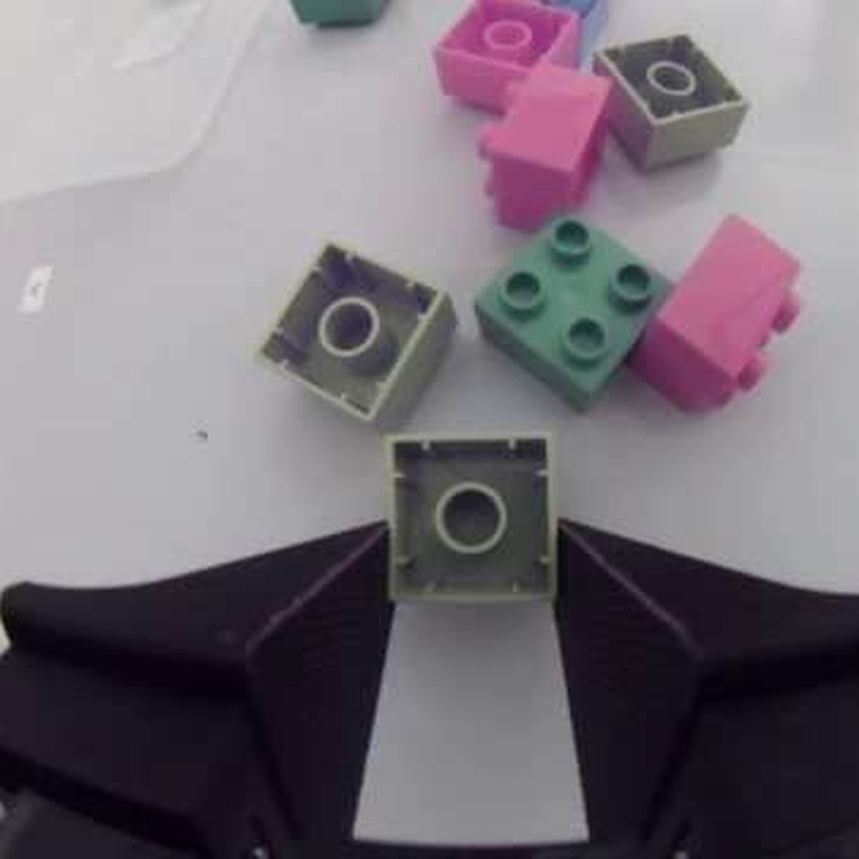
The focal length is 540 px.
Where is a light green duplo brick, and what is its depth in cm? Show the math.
Location: (471, 480)
Edges: (391, 519), (555, 517)
Span in the image = √((555 - 391)² + (519 - 517)²) = 164 px
True span ≈ 3.1 cm
Distance from the camera = focal length × true span / span in the image = 540 × 3.1 / 164 = 10.2 cm
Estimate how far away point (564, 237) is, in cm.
11.3
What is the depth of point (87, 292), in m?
0.149
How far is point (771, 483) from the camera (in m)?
0.113
